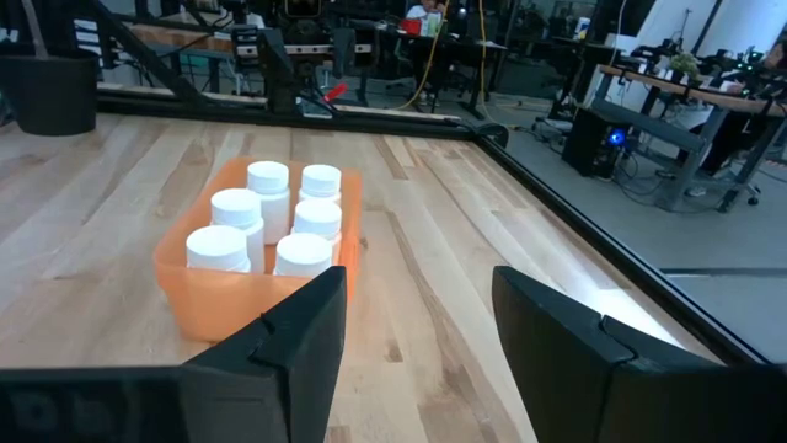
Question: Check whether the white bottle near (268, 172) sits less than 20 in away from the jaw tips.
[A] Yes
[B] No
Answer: [A] Yes

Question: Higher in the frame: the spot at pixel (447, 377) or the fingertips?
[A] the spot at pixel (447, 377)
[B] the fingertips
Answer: [B] the fingertips

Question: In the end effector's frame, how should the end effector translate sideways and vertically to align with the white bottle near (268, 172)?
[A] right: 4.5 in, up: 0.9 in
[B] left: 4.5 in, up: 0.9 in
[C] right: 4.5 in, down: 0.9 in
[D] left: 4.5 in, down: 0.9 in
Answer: [D] left: 4.5 in, down: 0.9 in

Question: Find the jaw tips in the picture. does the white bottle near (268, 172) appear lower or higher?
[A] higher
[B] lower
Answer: [A] higher

